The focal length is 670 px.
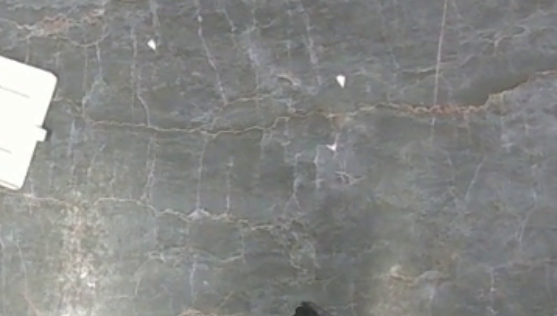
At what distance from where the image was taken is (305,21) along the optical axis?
26.0cm

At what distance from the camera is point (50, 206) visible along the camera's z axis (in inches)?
10.16

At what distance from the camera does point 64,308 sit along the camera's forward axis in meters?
0.25

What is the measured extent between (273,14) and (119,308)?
126 mm

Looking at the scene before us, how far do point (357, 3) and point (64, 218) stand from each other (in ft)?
0.45

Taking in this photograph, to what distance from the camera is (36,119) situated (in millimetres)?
259

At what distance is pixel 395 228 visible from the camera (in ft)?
0.83

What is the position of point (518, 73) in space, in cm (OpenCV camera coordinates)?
(8.0, -2.7, 25.5)

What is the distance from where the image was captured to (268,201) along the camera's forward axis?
0.26 m

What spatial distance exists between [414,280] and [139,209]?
104 millimetres

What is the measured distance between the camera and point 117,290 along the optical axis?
254 millimetres

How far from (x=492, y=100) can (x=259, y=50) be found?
0.08 m

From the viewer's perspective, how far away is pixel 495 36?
10.10 inches

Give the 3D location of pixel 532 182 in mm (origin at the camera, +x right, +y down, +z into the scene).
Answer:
(85, 10, 252)

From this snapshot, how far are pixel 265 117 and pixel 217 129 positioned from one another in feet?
0.06

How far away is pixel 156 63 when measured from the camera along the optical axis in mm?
261

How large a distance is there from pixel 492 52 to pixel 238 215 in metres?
0.10

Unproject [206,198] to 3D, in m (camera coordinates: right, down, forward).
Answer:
(-0.028, 0.015, 0.256)
